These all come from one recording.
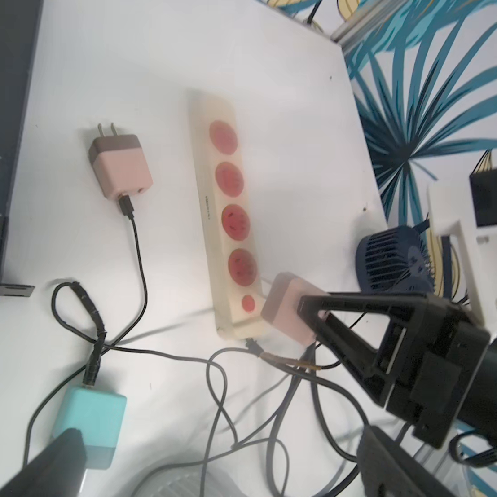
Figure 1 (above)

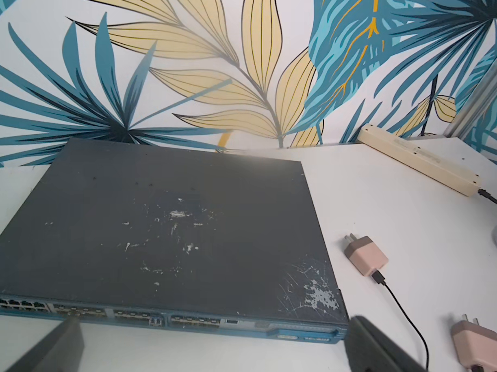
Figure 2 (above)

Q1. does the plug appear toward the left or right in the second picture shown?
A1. right

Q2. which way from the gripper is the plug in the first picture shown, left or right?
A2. left

